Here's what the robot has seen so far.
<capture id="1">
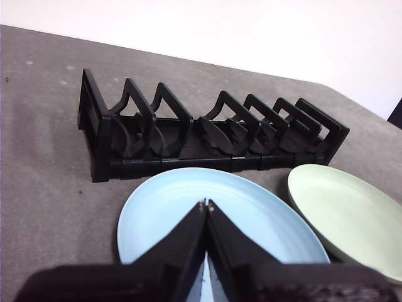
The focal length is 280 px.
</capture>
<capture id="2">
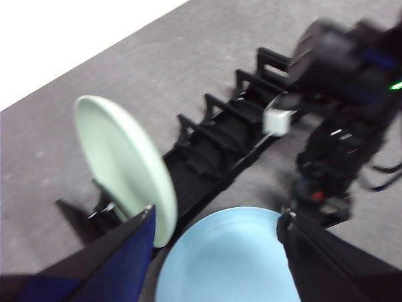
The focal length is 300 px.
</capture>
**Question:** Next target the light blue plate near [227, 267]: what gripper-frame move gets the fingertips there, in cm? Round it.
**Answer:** 1 to the right, 20 down, 20 forward

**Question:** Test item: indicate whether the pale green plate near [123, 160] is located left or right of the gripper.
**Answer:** left

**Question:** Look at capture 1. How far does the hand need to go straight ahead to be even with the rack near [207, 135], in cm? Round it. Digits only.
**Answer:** 31

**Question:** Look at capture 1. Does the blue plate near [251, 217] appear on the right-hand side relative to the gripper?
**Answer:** yes

